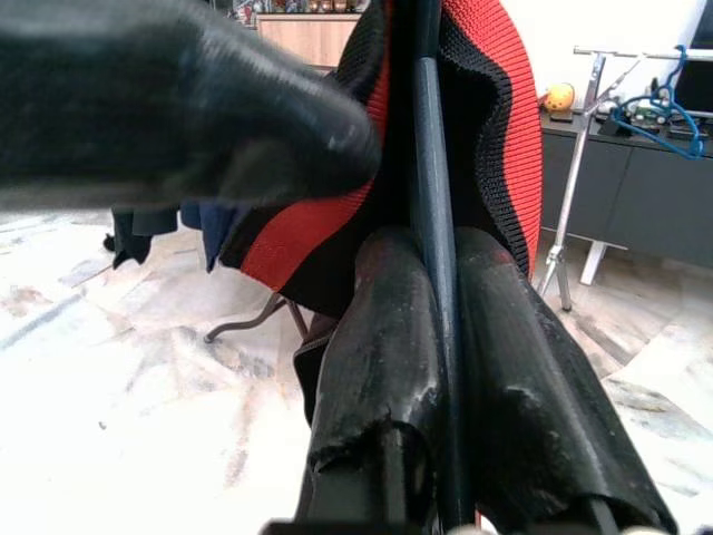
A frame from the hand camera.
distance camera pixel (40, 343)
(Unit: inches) 51.5 inches
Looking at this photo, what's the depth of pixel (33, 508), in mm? 884 millimeters
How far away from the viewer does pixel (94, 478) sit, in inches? 37.0 inches
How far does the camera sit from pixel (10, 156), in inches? 2.8 inches
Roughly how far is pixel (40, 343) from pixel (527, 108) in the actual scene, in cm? 157.0 centimeters
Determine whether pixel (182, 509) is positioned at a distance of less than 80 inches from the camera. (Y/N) Y
